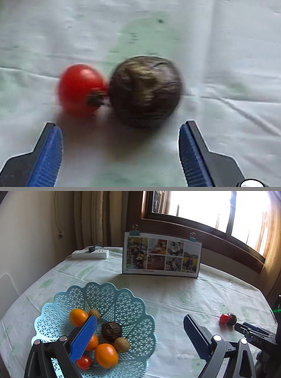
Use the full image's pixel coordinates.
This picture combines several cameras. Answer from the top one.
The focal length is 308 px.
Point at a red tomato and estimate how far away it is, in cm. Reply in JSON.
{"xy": [80, 89], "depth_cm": 15.7}
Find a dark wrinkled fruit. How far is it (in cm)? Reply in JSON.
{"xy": [146, 91], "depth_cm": 14.8}
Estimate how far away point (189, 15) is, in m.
0.208
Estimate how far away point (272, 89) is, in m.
0.156
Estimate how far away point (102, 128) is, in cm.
16.3
